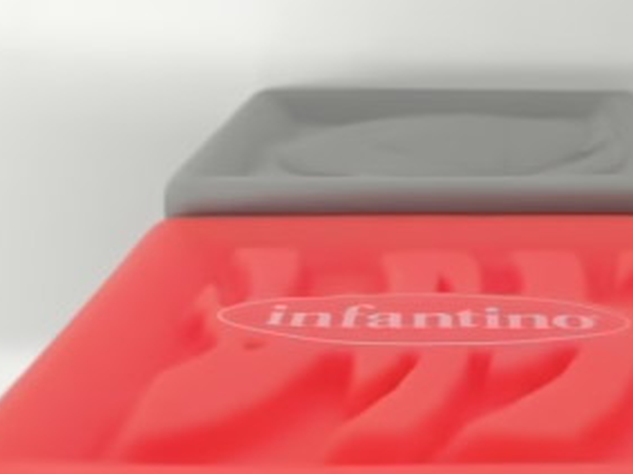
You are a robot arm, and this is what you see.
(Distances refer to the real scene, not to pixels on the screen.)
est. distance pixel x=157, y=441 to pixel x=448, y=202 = 5.2 centimeters
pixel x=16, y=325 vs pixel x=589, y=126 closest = pixel x=589, y=126
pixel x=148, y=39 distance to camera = 16.6 centimeters
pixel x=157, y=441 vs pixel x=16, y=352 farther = pixel x=16, y=352
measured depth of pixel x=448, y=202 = 11.6 centimeters
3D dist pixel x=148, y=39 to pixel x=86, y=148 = 1.9 centimeters
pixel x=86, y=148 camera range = 17.1 centimeters
